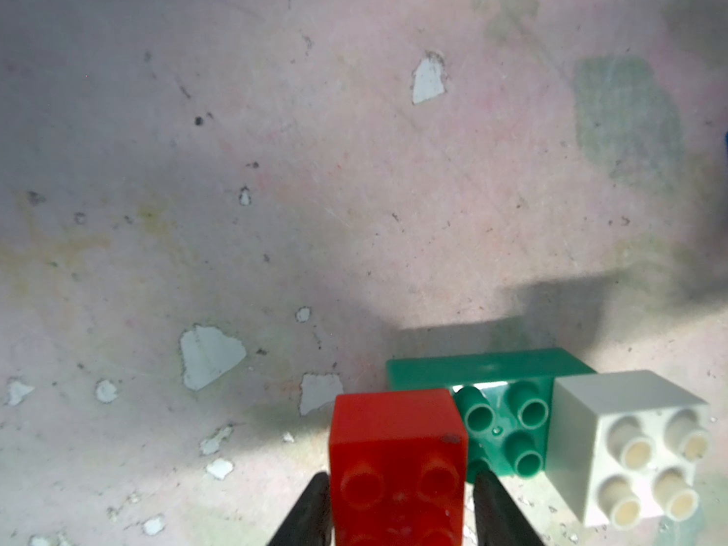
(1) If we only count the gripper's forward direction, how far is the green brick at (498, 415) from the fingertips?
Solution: 0.7 cm
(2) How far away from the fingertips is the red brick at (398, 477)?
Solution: 2.3 cm
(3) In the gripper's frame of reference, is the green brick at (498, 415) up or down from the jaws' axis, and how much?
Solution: up by 1.4 cm
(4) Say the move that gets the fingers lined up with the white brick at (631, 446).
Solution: right by 5.5 cm; up by 2.0 cm
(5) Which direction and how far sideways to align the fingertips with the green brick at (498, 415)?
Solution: right by 2.7 cm
